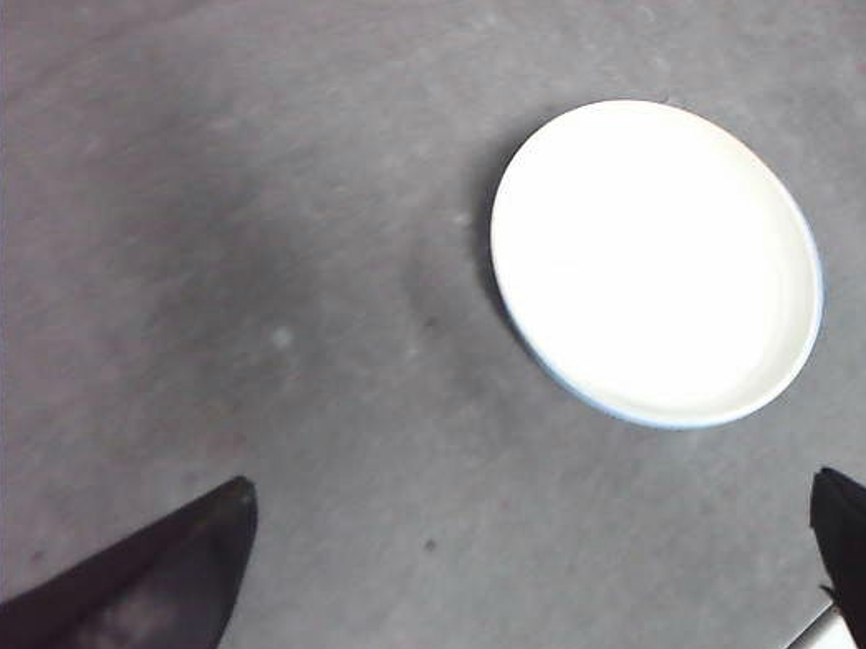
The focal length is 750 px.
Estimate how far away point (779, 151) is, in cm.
51.9
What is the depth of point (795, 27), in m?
0.56
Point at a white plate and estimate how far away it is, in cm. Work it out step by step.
Position in the image: (654, 259)
Edge pixels: (529, 139), (780, 391)
Size in the image = √((780 − 529)² + (391 − 139)²) = 356 px
Real size ≈ 20.3 cm
Depth = focal length × real size / size in the image = 750 × 20.3 / 356 = 42.8 cm
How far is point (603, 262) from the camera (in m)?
0.45
